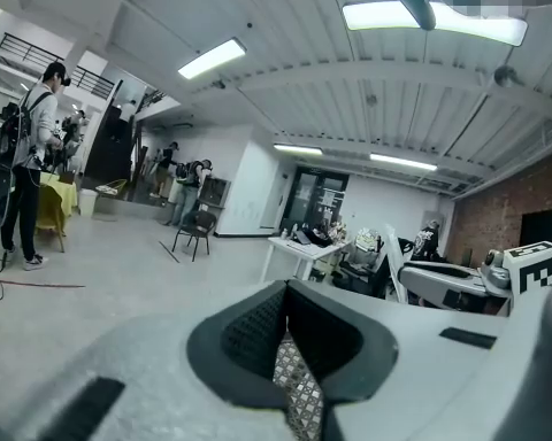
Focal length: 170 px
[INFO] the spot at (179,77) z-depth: 235.6 cm
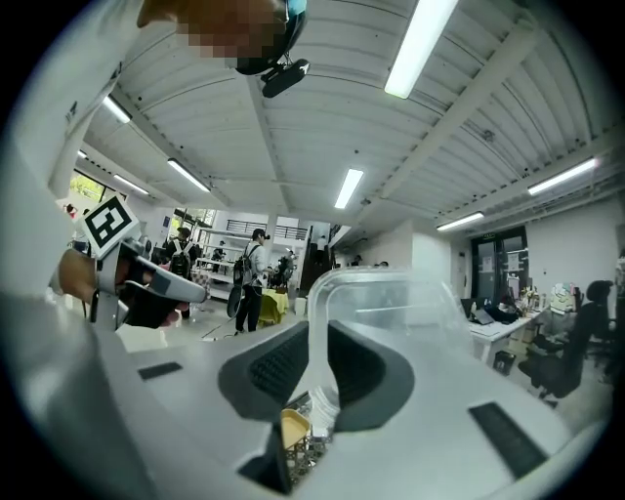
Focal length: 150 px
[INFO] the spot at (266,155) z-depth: 192.0 cm
